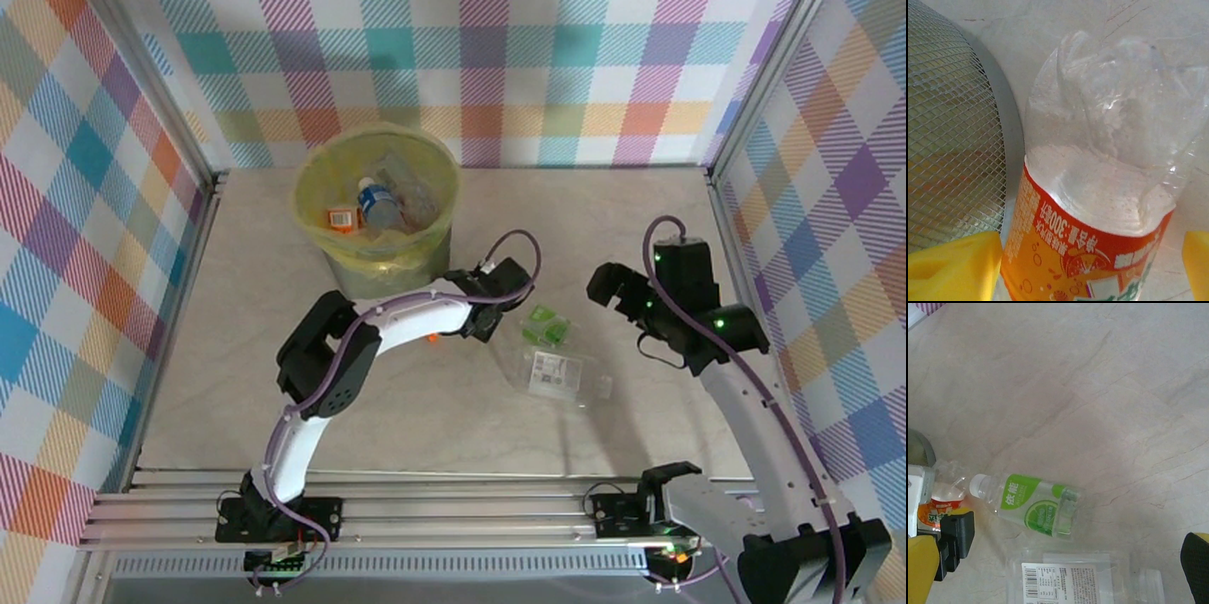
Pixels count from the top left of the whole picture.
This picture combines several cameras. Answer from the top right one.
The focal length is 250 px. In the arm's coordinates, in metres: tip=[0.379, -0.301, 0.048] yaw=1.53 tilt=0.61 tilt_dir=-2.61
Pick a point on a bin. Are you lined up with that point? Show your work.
Bin: pixel (943, 144)
Going straight down, the gripper lands at: (1092, 244)
Error right in the image ≈ -0.050 m
Error up in the image ≈ 0.038 m
Image right, in the arm's axes = (cos(yaw), sin(yaw)) = (cos(1.53), sin(1.53)) = (0.041, 0.999)
Image up, in the arm's axes = (-sin(yaw), cos(yaw)) = (-0.999, 0.041)
Move = error right × image right + error up × image up = -0.050 × (0.041, 0.999) + 0.038 × (-0.999, 0.041) = (-0.040, -0.048) m
Goal = tip + move = (0.379, -0.301) + (-0.040, -0.048) = (0.339, -0.349) m
Distance to move = √((-0.040)² + (-0.048)²) = 0.062 m
Lined up (within 0.02 m)? 0.062 ≥ 0.02, so no
